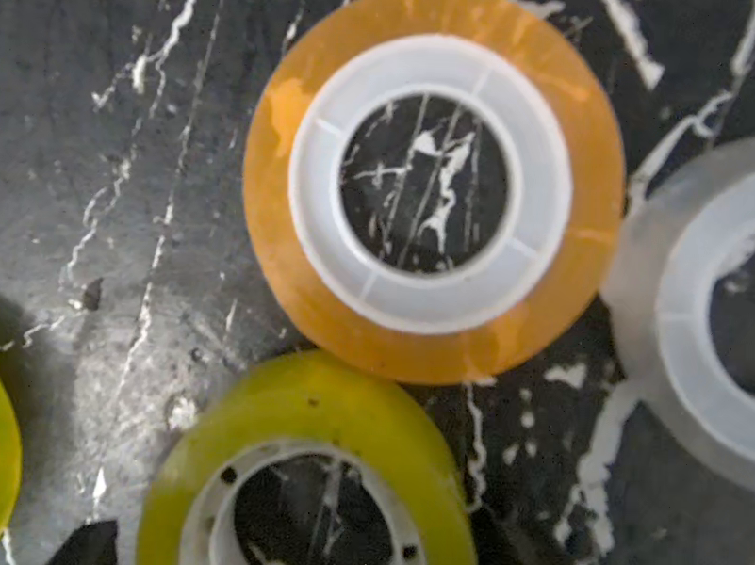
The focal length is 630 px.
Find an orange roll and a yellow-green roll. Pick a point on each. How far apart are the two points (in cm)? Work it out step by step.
Orange roll: pixel (432, 11), depth ≈ 9.1 cm
Yellow-green roll: pixel (304, 399), depth ≈ 8.7 cm
Gap in the image plane ≈ 5.4 cm
Depth gap = 9.1 - 8.7 = 0.4 cm
Total distance = sqrt(gap in the image plane^2 + depth gap^2) = sqrt(5.4^2 + 0.4^2) = 5.4 cm
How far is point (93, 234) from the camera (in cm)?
10.8
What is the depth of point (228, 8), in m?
0.10
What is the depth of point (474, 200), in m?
0.10
